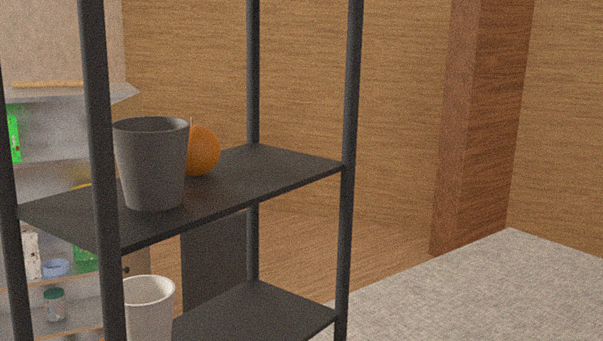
1. Determine the distance from the spot at (4, 151) to the cup at pixel (151, 160).
roughly 139 mm
2. How far off is the spot at (18, 190) from whoever took this picture?
That's 2379 mm.
3. Has the cup at pixel (151, 160) got more than 1000 mm of space between it and the camera? Answer yes or no.
no
4. How far is the spot at (4, 151) from me, looking through this camera?
Close to 562 mm.
5. Say the depth of the spot at (137, 141).
That's 551 mm.
6. Report the depth value at the spot at (87, 69).
The spot at (87, 69) sits about 438 mm away.
